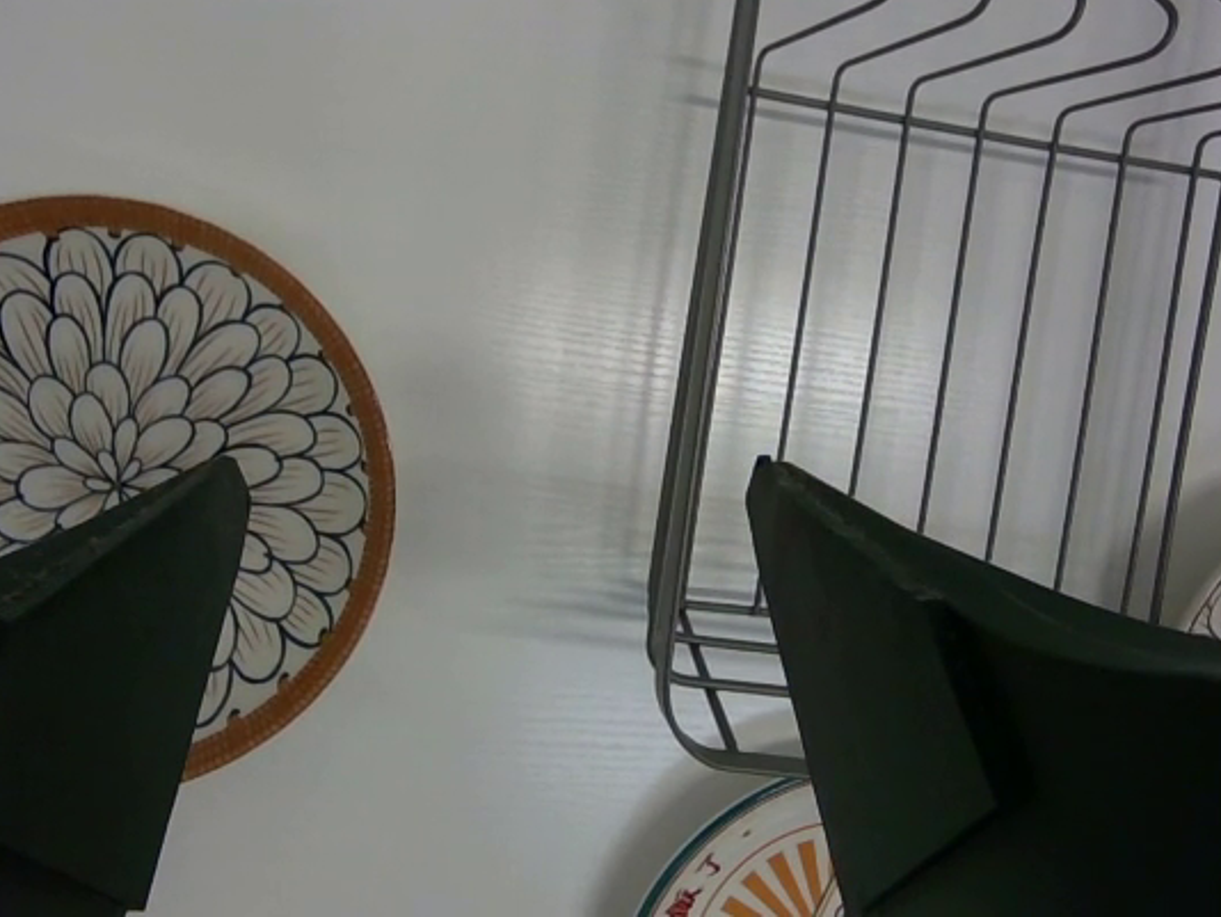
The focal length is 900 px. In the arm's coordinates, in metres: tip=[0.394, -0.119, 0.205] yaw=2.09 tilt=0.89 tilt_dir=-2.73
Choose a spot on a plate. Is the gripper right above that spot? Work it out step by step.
Plate: at (49, 355)
Going straight down, the gripper lands at: (448, 424)
Gap right in the image: about -0.143 m
Gap up in the image: about 0.026 m
Image right, in the arm's axes = (cos(yaw), sin(yaw)) = (cos(2.09), sin(2.09)) = (-0.496, 0.868)
Image up, in the arm's axes = (-sin(yaw), cos(yaw)) = (-0.868, -0.496)
Move = gap right * image right + gap up * image up = -0.143 * (-0.496, 0.868) + 0.026 * (-0.868, -0.496) = (0.048, -0.137) m
Goal = tip + move = (0.394, -0.119) + (0.048, -0.137) = (0.442, -0.256) m
Length of the move = sqrt(0.048^2 + (-0.137)^2) = 0.145 m
Lined up (within 0.02 m)? 0.145 >= 0.02, so no
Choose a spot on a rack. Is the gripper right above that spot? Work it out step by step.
Rack: at (1064, 156)
Going straight down, the gripper lands at: (448, 424)
Gap right in the image: about 0.251 m
Gap up in the image: about 0.105 m
Image right, in the arm's axes = (cos(yaw), sin(yaw)) = (cos(2.09), sin(2.09)) = (-0.496, 0.868)
Image up, in the arm's axes = (-sin(yaw), cos(yaw)) = (-0.868, -0.496)
Move = gap right * image right + gap up * image up = 0.251 * (-0.496, 0.868) + 0.105 * (-0.868, -0.496) = (-0.216, 0.166) m
Goal = tip + move = (0.394, -0.119) + (-0.216, 0.166) = (0.178, 0.047) m
Length of the move = sqrt((-0.216)^2 + 0.166^2) = 0.272 m
Lined up (within 0.02 m)? 0.272 >= 0.02, so no
